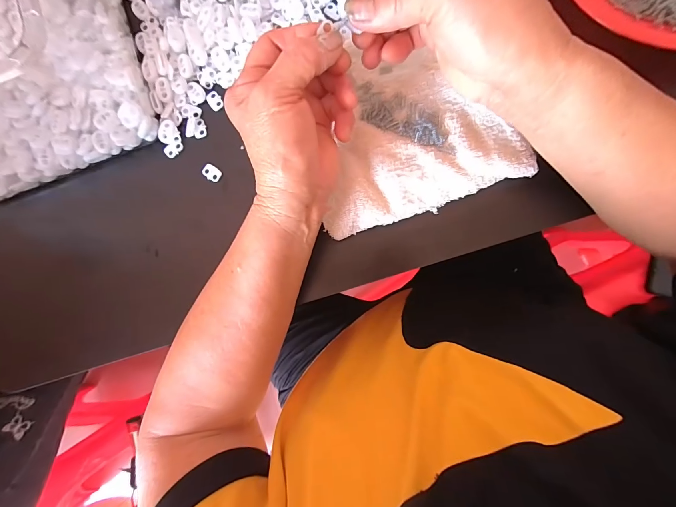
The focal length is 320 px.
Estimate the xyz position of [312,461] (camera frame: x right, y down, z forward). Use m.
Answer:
(-0.017, 0.137, 0.207)

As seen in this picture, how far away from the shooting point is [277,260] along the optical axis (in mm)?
228

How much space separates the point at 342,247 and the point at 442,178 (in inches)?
4.11

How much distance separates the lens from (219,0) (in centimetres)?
29.9

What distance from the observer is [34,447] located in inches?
22.45

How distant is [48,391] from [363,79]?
2.557ft

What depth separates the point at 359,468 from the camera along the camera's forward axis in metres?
0.191

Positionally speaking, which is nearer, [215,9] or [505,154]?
[505,154]

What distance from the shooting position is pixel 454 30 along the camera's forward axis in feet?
0.570

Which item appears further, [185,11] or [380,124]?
[185,11]

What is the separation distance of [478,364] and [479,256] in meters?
0.256

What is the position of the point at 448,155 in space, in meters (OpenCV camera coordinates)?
(0.093, -0.082, 0.264)

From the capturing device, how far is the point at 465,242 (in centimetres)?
28.9

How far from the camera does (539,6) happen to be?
16.4 cm

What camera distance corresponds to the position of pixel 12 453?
0.538 m

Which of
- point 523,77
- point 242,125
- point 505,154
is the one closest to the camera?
point 523,77

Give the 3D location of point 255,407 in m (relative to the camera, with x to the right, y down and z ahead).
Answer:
(-0.072, 0.133, 0.272)

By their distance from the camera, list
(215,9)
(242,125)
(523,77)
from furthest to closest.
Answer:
(215,9) > (242,125) > (523,77)

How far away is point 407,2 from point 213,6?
22.0 centimetres

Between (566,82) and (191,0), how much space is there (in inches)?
13.10

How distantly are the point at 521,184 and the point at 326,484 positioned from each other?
0.895 feet

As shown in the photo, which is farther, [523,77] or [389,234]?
[389,234]

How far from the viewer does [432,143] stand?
0.881 feet
